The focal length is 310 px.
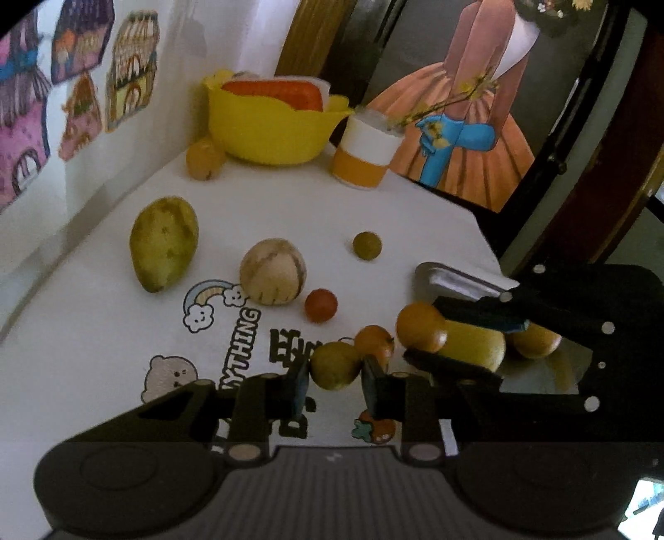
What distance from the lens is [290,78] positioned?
322 millimetres

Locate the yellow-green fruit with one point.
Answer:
[334, 365]

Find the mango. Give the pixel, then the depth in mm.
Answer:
(164, 243), 174 mm

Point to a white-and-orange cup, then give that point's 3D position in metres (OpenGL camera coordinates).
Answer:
[365, 160], at (0.042, 0.173, -0.392)

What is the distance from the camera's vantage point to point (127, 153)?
0.219 m

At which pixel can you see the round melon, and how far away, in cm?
[273, 278], 20.1 cm

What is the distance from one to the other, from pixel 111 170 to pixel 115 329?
0.476 feet

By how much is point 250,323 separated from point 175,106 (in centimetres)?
27.7

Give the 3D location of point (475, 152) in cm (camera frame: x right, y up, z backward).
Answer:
(41.2, 39.7, -77.3)

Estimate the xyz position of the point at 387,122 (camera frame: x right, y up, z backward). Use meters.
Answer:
(0.073, 0.226, -0.375)

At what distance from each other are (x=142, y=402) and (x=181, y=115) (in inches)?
13.10

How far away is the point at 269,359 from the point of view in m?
0.191

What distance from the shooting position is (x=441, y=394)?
0.093 m

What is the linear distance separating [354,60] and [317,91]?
39.9 cm

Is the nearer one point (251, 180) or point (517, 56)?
point (251, 180)

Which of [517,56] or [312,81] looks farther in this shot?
[517,56]

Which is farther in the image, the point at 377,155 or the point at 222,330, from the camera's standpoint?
the point at 377,155

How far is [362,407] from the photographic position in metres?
0.188

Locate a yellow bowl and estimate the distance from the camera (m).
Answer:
(269, 133), 0.319 m

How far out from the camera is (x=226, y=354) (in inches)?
7.18

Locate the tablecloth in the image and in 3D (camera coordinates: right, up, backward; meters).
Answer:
[373, 216], at (0.049, 0.090, -0.379)

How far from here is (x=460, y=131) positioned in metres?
0.727

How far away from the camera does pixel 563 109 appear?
653 millimetres
